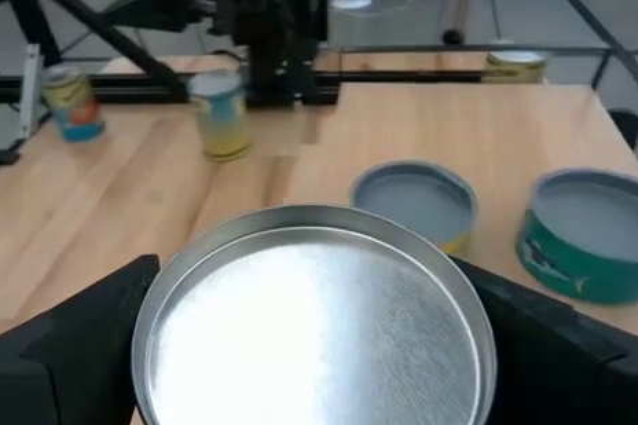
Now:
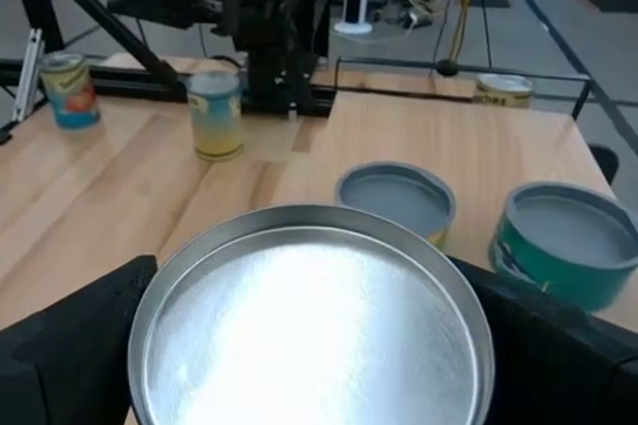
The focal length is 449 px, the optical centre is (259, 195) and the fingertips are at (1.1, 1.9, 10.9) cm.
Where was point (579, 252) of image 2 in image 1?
[611, 244]
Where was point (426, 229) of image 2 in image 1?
[450, 229]
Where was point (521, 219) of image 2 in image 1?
[548, 211]
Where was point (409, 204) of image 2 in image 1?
[429, 203]
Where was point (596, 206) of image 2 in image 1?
[628, 192]
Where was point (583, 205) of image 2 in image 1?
[615, 191]
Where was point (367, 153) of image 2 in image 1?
[378, 144]
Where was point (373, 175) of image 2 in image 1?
[389, 175]
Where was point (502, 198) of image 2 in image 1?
[525, 190]
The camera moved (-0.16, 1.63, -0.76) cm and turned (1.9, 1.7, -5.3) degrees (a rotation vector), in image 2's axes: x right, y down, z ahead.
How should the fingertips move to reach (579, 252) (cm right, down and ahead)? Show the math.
Match in image 1: (611, 244)
Lens distortion: small
Corrected for the turn = (611, 244) rotated by (-1.9, -1.7, 5.3) degrees = (585, 289)
Shift in y = 289 - 252 = 37 px
Pixels from centre = 289 - 195 = 94 px
Depth = (focal length × move down - pixels from centre × move ahead) / shift = (449 × 1.63 - 94 × (-0.76)) / 37 = (731.87 - (-71.44)) / 37 = 803.31 / 37 = 21.7 cm
Right of the camera ≈ 15.7 cm
Down from the camera ≈ 2.8 cm
Offset = (right, down, depth) - fingertips = (15.7, 2.8, 21.7) - (1.1, 1.9, 10.9) = (14.6, 0.9, 10.8) cm
Would closing now pinch that exact spot? no
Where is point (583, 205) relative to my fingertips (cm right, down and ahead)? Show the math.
Match in image 1: (615, 191)
Lens distortion: small
Corrected for the turn = (615, 191) rotated by (-1.9, -1.7, 5.3) degrees = (593, 237)
Shift in y = 237 - 205 = 32 px
Pixels from centre = 237 - 195 = 42 px
Depth = (focal length × move down - pixels from centre × move ahead) / shift = (449 × 1.63 - 42 × (-0.76)) / 32 = (731.87 - (-31.92)) / 32 = 763.79 / 32 = 23.9 cm
Right of the camera ≈ 17.5 cm
Down from the camera ≈ 0.6 cm
Offset = (right, down, depth) - fingertips = (17.5, 0.6, 23.9) - (1.1, 1.9, 10.9) = (16.4, -1.3, 13.0) cm
Would closing now pinch that exact spot? no
